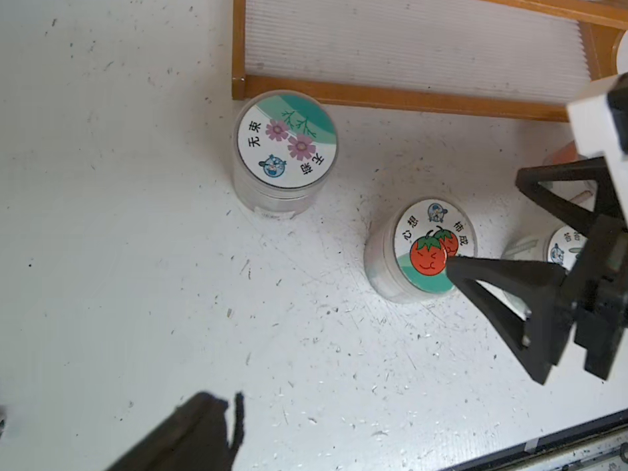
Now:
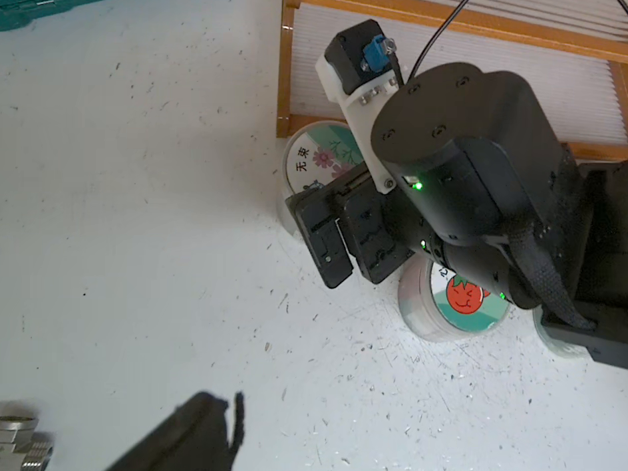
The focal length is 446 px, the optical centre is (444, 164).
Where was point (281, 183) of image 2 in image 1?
[235, 154]
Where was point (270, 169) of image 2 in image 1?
[226, 133]
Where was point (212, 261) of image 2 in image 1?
[168, 228]
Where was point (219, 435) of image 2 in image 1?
on the gripper
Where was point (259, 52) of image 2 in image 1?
[211, 9]
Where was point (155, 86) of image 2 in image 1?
[97, 45]
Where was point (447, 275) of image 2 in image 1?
[411, 239]
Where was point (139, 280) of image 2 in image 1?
[89, 249]
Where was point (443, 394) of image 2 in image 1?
[409, 353]
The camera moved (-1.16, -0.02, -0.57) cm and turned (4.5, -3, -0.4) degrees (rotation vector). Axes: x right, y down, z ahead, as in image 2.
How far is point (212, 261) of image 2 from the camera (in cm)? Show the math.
Match in image 1: (168, 228)
Lens distortion: small
Corrected for the turn = (168, 228) rotated by (-4.5, 3, 0.4) degrees = (195, 260)
Shift in x = 195 - 212 = -17 px
Pixels from centre = 195 - 444 = -249 px
Depth = (focal length * move right - pixels from centre * move ahead) / shift = (446 * (-1.16) - (-249) * (-0.57)) / (-17) = (-517.36 - 141.93) / (-17) = -659.29 / (-17) = 38.8 cm
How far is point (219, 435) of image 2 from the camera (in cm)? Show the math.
Match in image 1: it moves with the camera, so can't triangulate
Estimated depth ≈ 9.3 cm
